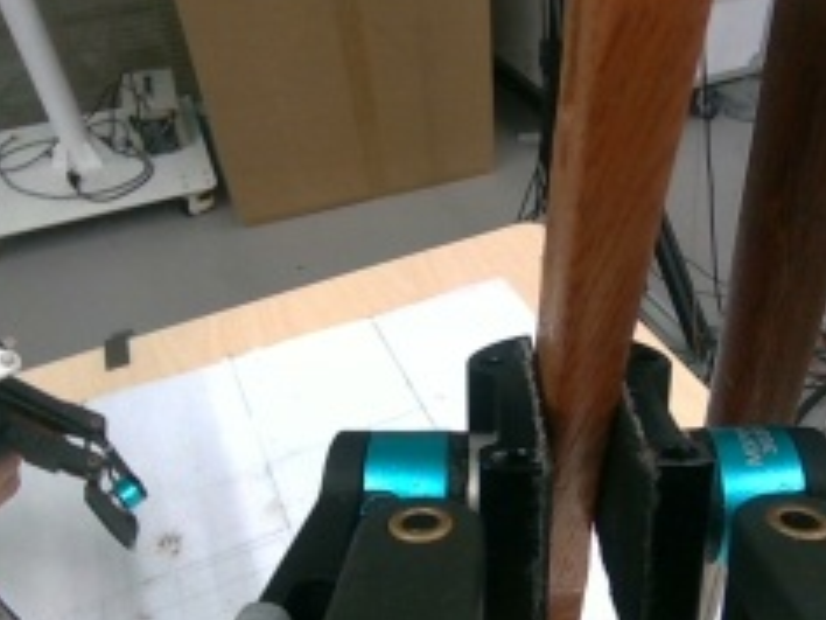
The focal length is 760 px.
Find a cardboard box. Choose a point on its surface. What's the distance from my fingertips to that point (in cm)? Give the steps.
Where the fingertips would meet: at (544, 417), depth ~ 11.2 cm
Cardboard box: at (337, 61), depth ~ 185.6 cm
Forward = object depth - fingertip depth = 185.6 - 11.2 = 174.4 cm
Right of the fingertips ~ -36.7 cm
Down from the fingertips ~ -76.9 cm
Straight-line distance = sqrt(forward**2 + right**2 + down**2) = sqrt(174.4**2 + (-36.7)**2 + (-76.9)**2) = 194.1 cm
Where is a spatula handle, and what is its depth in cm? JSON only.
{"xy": [607, 180], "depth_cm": 7.2}
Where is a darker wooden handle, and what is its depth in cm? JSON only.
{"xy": [810, 180], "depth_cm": 11.2}
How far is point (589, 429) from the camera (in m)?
0.09
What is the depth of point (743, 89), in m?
2.59
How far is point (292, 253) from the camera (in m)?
1.92
